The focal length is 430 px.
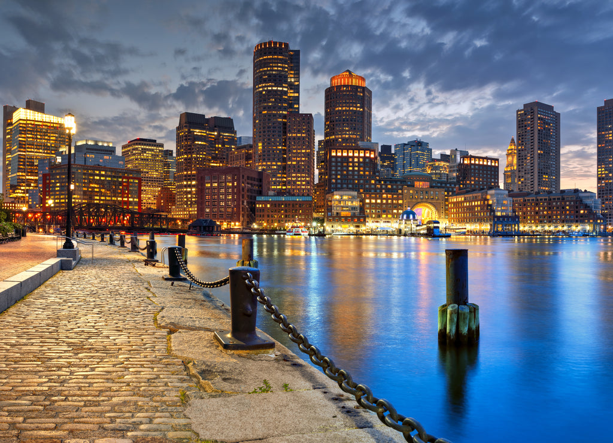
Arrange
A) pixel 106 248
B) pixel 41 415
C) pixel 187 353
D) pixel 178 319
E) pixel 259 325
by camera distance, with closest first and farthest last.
pixel 41 415 < pixel 187 353 < pixel 178 319 < pixel 259 325 < pixel 106 248

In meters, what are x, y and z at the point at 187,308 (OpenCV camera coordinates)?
(-3.54, 2.57, 12.88)

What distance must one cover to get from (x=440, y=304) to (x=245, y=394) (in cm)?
1636

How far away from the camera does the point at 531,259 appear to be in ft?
179

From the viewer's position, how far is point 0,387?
5.78 metres

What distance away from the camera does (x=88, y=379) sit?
20.4 feet

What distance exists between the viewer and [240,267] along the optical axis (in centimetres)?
828

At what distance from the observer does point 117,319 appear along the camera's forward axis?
416 inches

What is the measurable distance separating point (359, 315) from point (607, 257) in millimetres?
59112

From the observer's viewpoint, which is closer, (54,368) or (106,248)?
(54,368)

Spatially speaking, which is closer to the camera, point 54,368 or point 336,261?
point 54,368

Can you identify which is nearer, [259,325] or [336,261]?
[259,325]

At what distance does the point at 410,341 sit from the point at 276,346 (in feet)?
19.5

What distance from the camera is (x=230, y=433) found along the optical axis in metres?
4.57

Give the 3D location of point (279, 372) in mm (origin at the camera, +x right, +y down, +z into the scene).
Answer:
(-426, 2365, 6793)

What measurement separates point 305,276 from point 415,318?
589 inches

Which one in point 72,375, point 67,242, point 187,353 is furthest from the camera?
point 67,242

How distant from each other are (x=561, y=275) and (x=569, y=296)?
1277cm

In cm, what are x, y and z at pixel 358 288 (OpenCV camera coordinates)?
(308, 396, 2550)

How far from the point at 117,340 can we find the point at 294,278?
72.5ft

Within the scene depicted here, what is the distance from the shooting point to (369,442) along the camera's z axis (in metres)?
4.49

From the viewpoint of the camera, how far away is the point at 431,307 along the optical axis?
19484 millimetres

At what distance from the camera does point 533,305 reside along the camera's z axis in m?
20.7
